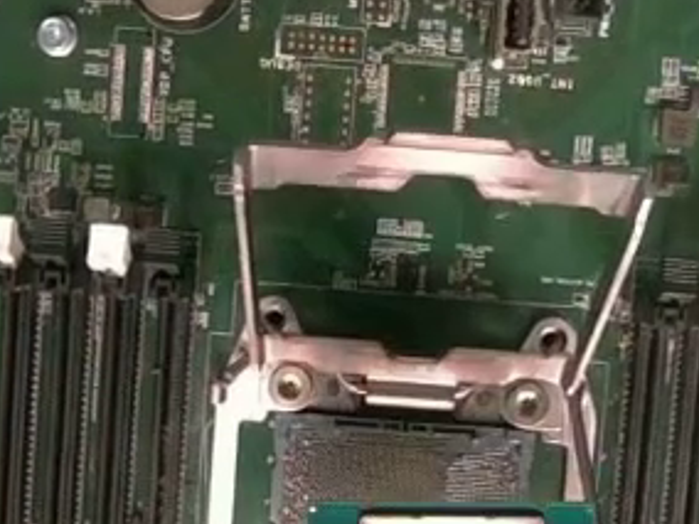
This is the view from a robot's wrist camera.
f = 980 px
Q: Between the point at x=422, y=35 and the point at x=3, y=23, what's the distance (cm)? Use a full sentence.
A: The estimated distance from the point at x=3, y=23 to the point at x=422, y=35 is 8.4 cm.
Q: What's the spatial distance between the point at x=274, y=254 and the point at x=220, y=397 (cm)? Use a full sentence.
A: The straight-line distance between the point at x=274, y=254 and the point at x=220, y=397 is 3.1 cm.
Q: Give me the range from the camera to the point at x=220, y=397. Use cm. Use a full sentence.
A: From where the picture was taken, the point at x=220, y=397 is about 19.7 cm away.
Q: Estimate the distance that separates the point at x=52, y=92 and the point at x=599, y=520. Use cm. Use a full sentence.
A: As the crow flies, the point at x=52, y=92 to the point at x=599, y=520 is 14.0 cm.
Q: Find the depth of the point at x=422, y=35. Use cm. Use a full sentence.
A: The estimated depth of the point at x=422, y=35 from the camera is 19.6 cm.
